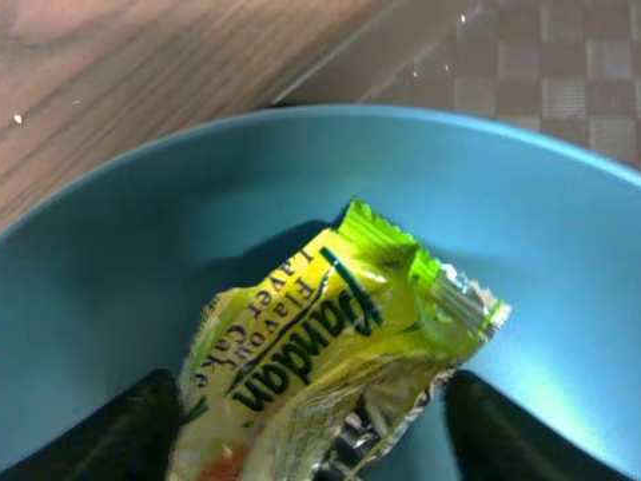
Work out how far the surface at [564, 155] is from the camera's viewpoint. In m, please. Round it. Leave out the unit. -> 0.07
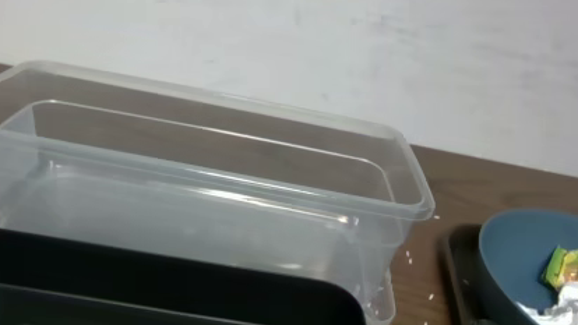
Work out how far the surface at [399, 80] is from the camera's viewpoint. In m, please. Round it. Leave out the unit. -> 0.59
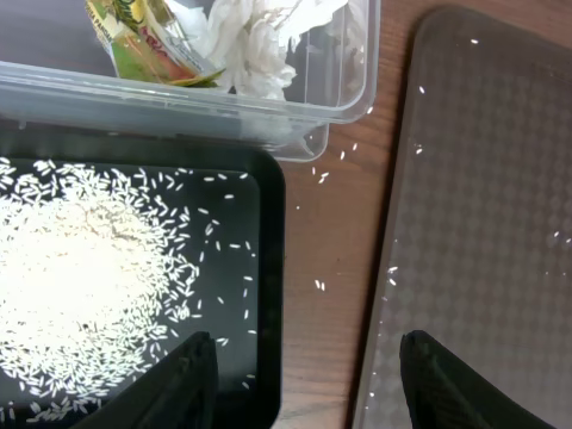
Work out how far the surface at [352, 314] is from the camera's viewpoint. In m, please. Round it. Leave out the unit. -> 0.30
